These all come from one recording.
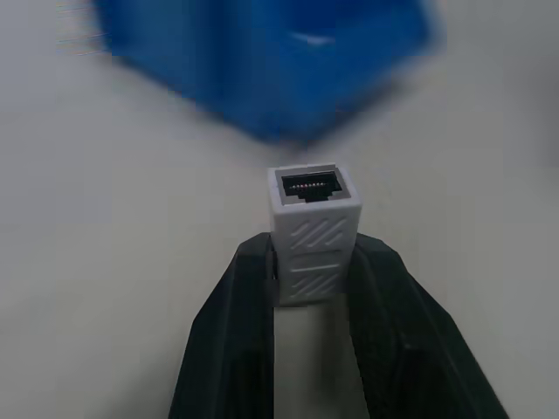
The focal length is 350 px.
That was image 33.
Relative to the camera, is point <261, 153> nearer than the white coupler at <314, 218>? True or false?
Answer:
false
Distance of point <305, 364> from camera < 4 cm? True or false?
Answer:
false
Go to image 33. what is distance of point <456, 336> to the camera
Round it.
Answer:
6 cm
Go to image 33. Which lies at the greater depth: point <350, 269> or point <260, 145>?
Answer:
point <260, 145>
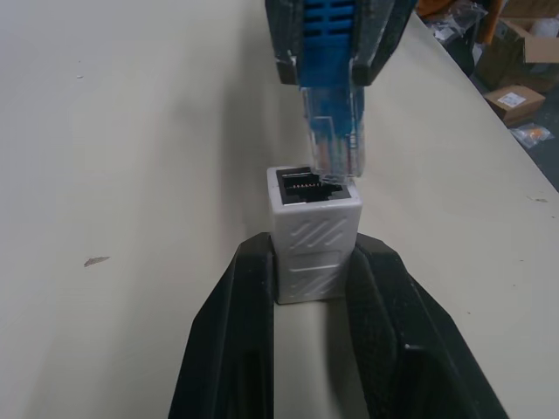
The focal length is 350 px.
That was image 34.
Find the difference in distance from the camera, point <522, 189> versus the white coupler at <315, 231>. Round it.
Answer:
5 cm
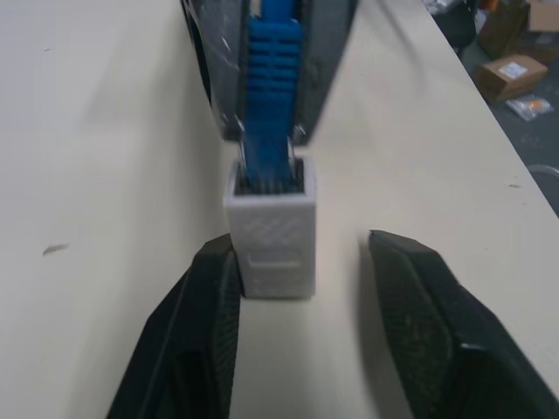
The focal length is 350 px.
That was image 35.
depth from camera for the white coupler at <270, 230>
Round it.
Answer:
9 cm
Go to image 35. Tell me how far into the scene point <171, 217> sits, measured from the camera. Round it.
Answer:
11 cm
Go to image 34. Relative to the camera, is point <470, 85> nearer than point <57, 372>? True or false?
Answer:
false
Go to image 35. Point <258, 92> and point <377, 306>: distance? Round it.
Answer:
6 cm
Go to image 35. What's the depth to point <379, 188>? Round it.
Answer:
12 cm
